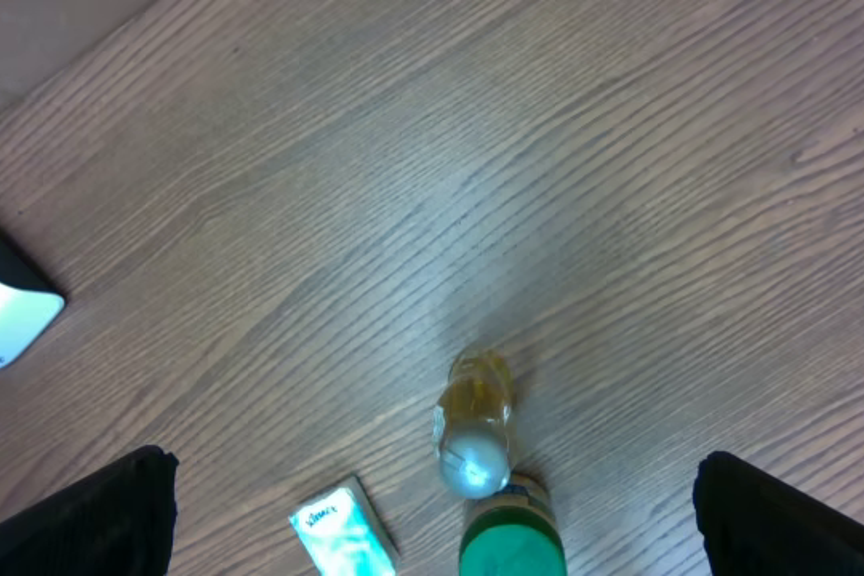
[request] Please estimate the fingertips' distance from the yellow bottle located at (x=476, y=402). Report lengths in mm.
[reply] Roughly 179 mm.
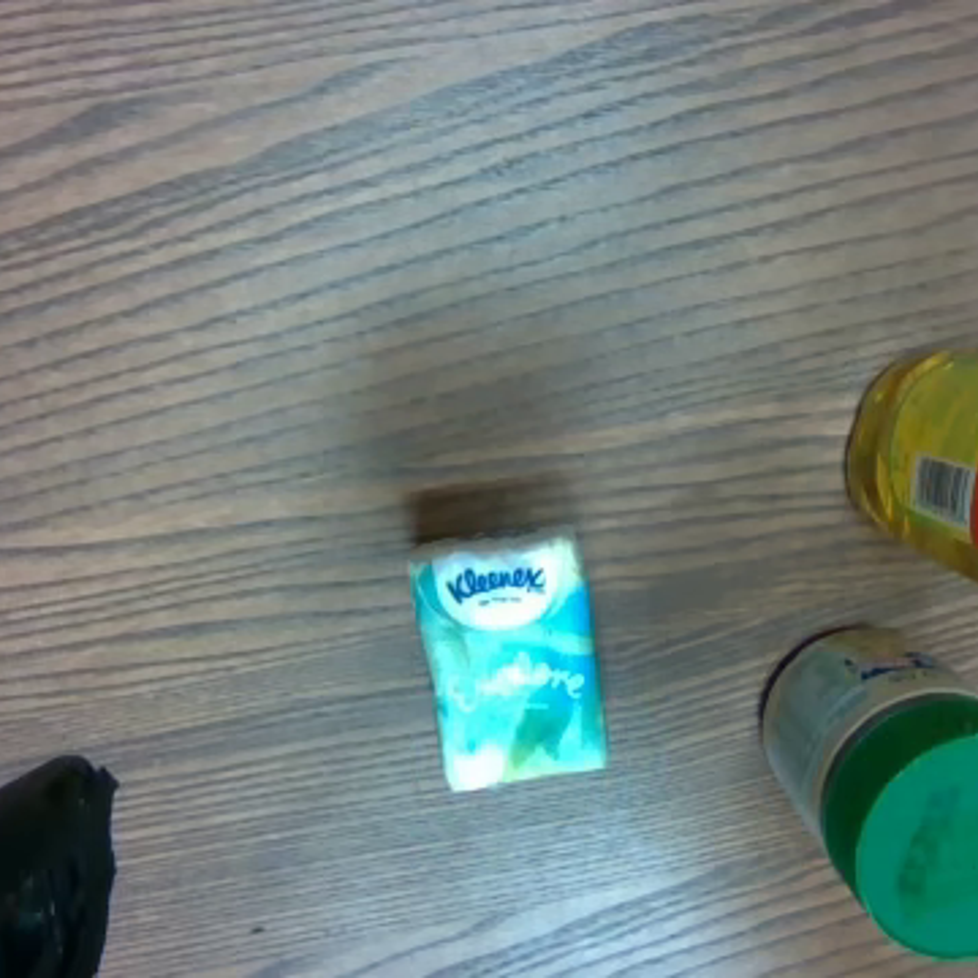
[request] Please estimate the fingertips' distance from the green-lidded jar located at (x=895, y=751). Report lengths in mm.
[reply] Roughly 161 mm.
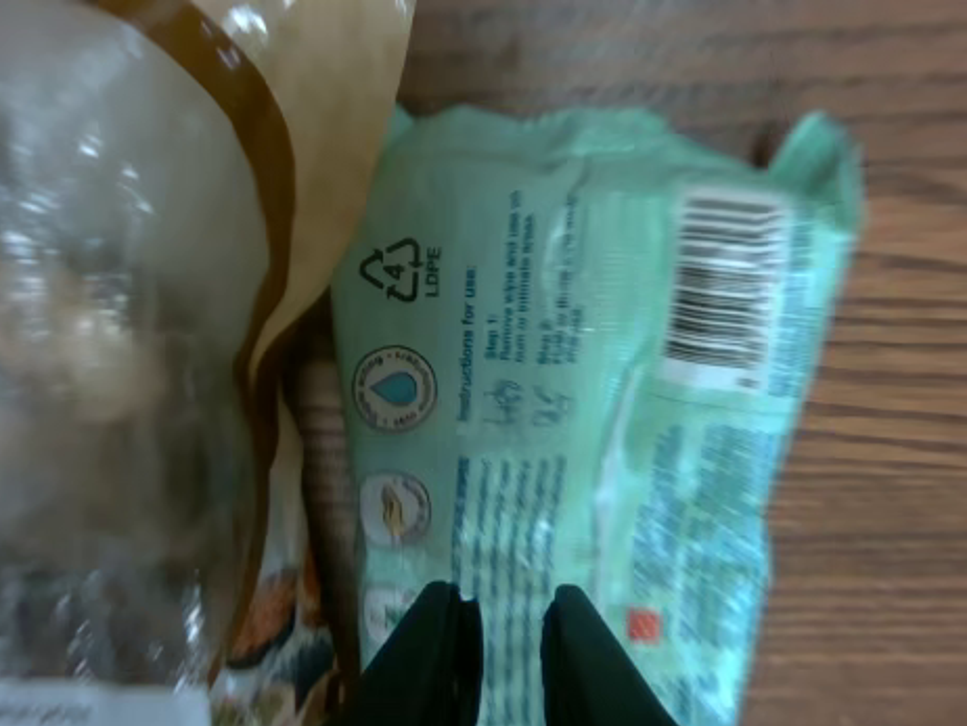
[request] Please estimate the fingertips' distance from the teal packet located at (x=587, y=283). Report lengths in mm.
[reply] Roughly 49 mm.
